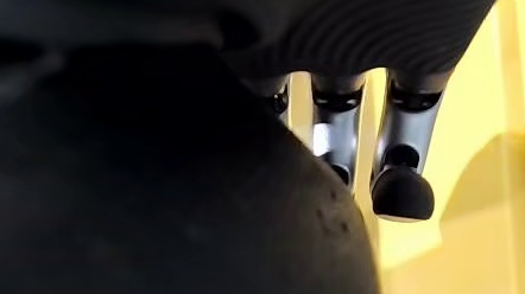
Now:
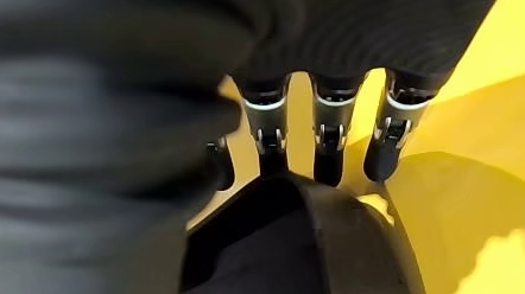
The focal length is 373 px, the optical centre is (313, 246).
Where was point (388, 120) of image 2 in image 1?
on the gripper
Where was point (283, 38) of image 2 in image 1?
on the gripper
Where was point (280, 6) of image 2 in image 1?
on the gripper
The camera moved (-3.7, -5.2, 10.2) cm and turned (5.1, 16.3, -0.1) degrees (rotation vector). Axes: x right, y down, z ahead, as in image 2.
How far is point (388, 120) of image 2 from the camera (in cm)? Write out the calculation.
Same point in image 1: it moves with the camera, so can't triangulate
Depth ≈ 12.5 cm
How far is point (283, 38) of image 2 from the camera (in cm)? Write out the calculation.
Same point in image 1: it moves with the camera, so can't triangulate
Depth ≈ 7.0 cm
